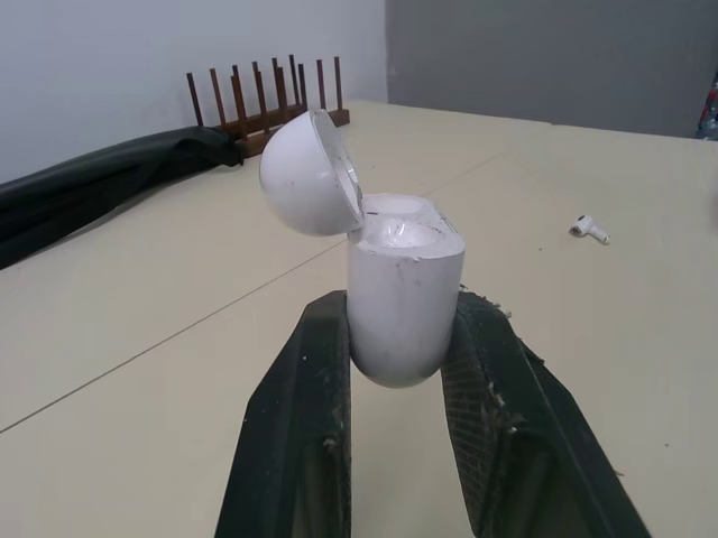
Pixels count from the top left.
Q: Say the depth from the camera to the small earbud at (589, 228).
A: 31.8 centimetres
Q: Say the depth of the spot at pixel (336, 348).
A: 7.0 centimetres
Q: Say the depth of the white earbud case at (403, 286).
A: 7.2 centimetres
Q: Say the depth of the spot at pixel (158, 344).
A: 25.8 centimetres
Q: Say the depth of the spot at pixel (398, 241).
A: 7.5 centimetres
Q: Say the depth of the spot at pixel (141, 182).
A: 44.8 centimetres
